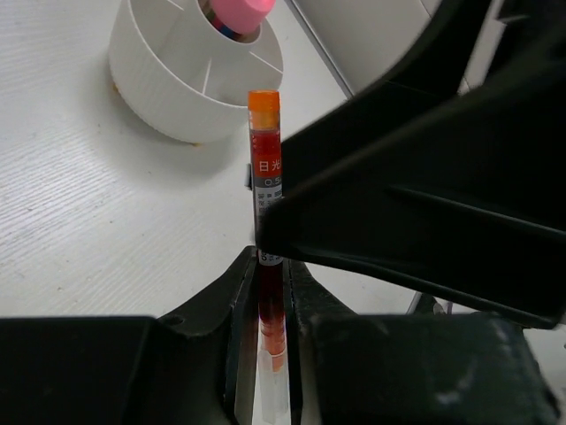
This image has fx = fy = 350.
In three-dimensional space, how far apart are point <390, 157> and the red pen seen at <265, 168>? Tell me briefly. -> roughly 3.8 cm
What is the depth value of point <192, 61>? Tell me briefly. -> 29.2 cm, roughly.
Does the camera see the red pen seen at <265, 168> at a greater distance than point <83, 313>? -> no
For this image, determine the depth of point <246, 169>. Tell me briefly. -> About 39.3 cm.
In terms of depth, which comes first from the camera: point <390, 157> or point <87, 240>? Answer in a sentence. -> Point <390, 157> is closer.
is the camera less than 61 cm away from point <89, 266> -> yes
